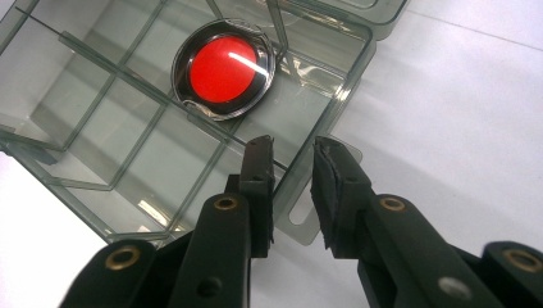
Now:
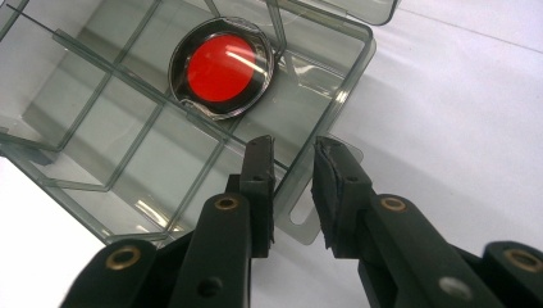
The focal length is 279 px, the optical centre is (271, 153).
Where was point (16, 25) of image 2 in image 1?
[24, 27]
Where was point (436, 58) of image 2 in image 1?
[438, 58]
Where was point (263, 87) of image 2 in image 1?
[264, 88]
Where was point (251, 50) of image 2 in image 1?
[253, 51]
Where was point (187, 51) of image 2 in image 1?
[190, 53]
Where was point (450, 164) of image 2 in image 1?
[452, 165]
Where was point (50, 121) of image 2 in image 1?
[57, 121]
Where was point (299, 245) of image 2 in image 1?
[298, 246]
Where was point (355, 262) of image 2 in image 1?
[354, 262]
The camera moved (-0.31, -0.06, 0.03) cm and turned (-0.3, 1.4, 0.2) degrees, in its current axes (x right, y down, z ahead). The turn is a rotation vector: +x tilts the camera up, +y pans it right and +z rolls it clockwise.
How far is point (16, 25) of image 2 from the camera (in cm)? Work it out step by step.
Match in image 1: (24, 27)
Lens distortion: small
With the camera's turn undone = (24, 27) rotated by (0.3, -1.4, -0.2) degrees = (10, 23)
Parallax in x = 10 − 16 = -6 px, too small to triangulate
Depth ≈ 16.6 cm
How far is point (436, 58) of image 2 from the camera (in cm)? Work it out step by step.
Match in image 1: (438, 58)
Lens distortion: small
With the camera's turn undone = (438, 58) rotated by (0.3, -1.4, -0.2) degrees = (429, 57)
Parallax in x = 429 − 436 = -7 px, too small to triangulate
Depth ≈ 14.1 cm
